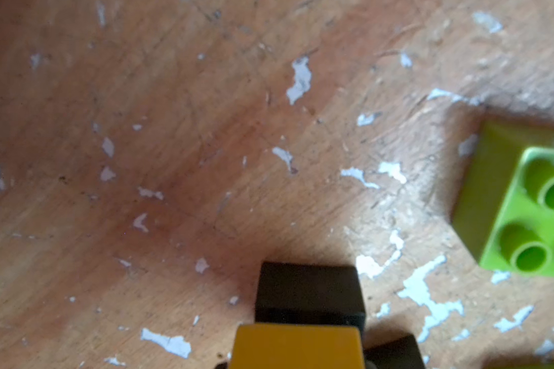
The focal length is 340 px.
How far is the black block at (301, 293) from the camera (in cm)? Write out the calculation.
Physical size ≈ 3.1 cm
Endpoints: (257, 290), (363, 298)
Apparent size = √((363 - 257)² + (298 - 290)²) = 106 px
Depth = focal length × physical size / apparent size = 340 × 3.1 / 106 = 9.9 cm
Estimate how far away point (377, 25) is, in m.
0.08
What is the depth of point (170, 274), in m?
0.11
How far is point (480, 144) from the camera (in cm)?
8.9
